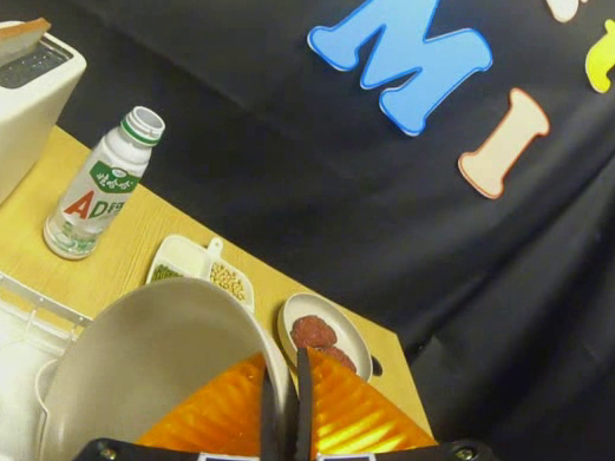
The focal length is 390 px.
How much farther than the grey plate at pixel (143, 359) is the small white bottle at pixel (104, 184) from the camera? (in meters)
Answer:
0.103 m
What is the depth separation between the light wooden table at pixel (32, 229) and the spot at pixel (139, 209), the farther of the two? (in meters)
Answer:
0.175 m
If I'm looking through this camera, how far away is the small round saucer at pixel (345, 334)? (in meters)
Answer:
0.643 m
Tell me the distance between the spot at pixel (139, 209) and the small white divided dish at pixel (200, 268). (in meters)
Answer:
0.131 m
